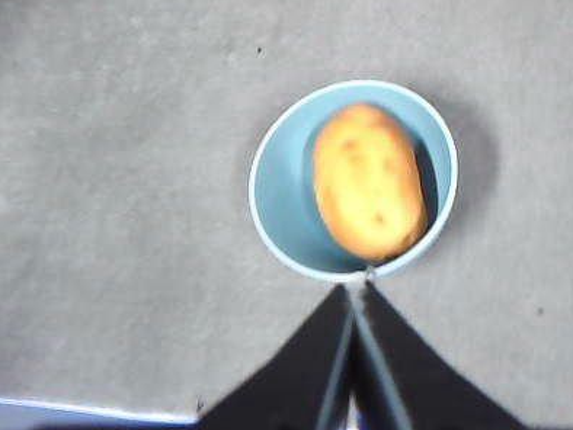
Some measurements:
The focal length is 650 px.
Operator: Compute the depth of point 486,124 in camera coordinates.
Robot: roughly 40.3 cm
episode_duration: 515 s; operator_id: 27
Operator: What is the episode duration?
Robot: 515 s
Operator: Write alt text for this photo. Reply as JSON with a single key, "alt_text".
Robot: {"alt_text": "A potato-like object in a light blue bowl on a grey surface, with a dark gripper at the bottom edge."}
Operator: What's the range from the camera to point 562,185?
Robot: roughly 37.5 cm
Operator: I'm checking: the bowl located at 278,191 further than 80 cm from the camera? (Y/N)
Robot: N
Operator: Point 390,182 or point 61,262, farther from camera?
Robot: point 61,262
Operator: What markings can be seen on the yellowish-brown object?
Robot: Small brown spots
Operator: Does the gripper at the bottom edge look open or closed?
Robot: Closed, or nearly so
